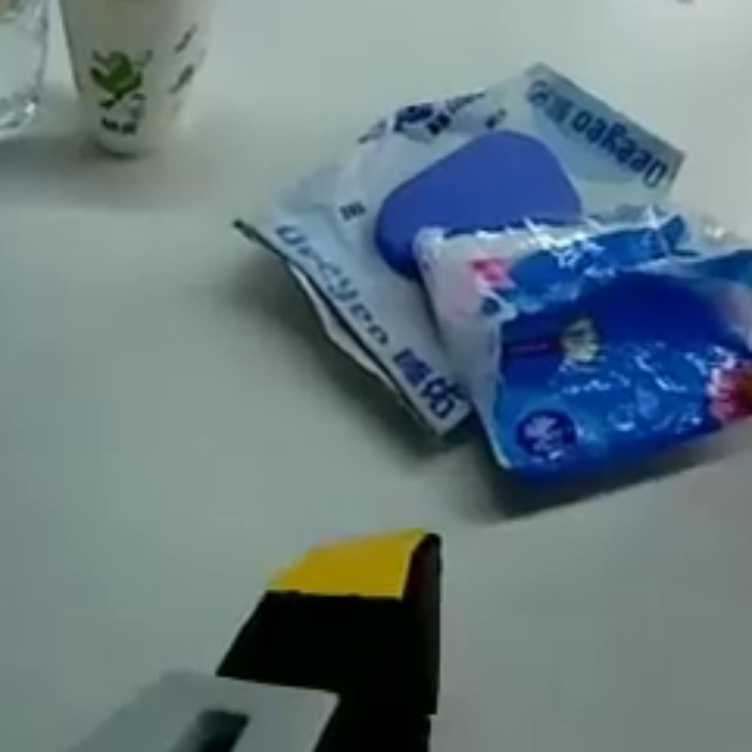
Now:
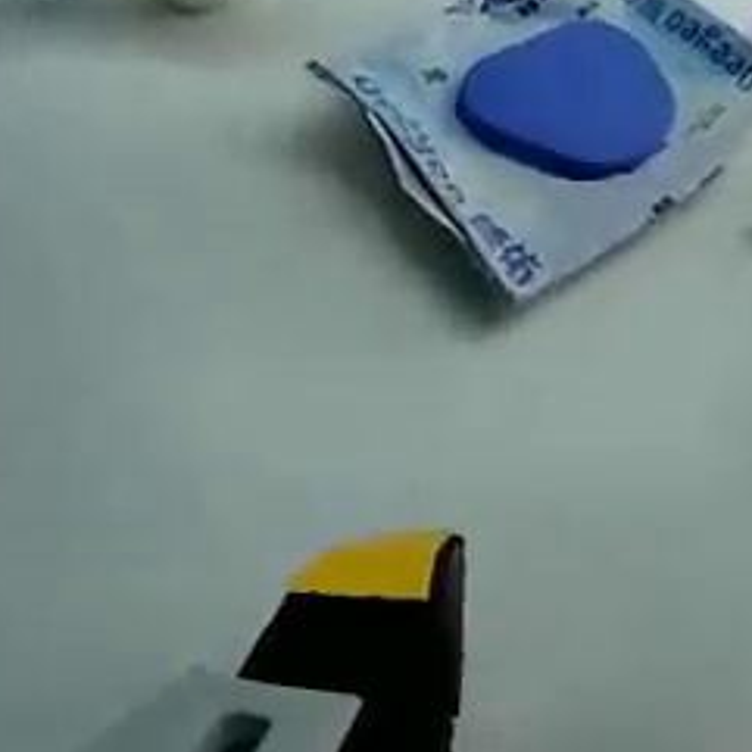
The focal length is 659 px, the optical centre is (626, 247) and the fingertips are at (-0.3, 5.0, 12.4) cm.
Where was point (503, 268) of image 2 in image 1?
[426, 403]
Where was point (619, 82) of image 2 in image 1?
[528, 195]
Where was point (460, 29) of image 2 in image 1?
[374, 157]
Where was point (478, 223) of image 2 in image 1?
[402, 360]
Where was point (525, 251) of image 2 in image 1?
[446, 382]
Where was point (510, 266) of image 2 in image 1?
[432, 400]
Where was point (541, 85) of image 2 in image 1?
[454, 208]
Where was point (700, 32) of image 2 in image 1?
[606, 131]
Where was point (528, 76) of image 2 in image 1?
[442, 200]
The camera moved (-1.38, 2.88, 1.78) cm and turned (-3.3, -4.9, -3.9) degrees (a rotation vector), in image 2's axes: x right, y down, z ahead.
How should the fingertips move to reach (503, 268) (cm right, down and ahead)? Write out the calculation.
Same point in image 1: (426, 403)
Lens distortion: too large to triangulate
Depth ~ 19.2 cm
Right of the camera = (x - centre x) * depth / focal length = (503 - 626) * 19.2 / 659 = -3.6 cm
Down from the camera = (y - centre y) * depth / focal length = (268 - 247) * 19.2 / 659 = 0.6 cm
Offset = (right, down, depth) - fingertips = (-3.6, 0.6, 19.2) - (-0.3, 5.0, 12.4) = (-3.3, -4.4, 6.8) cm
Between the fingers? no
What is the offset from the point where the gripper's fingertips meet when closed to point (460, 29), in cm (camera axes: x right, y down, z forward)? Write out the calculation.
Same point in image 1: (374, 157)
Lens distortion: too large to triangulate
Depth ~ 25.2 cm
Right of the camera ~ -6.8 cm
Down from the camera ~ -8.9 cm
Offset = (right, down, depth) - fingertips = (-6.8, -8.9, 25.2) - (-0.3, 5.0, 12.4) = (-6.5, -13.9, 12.8) cm
Between the fingers? no
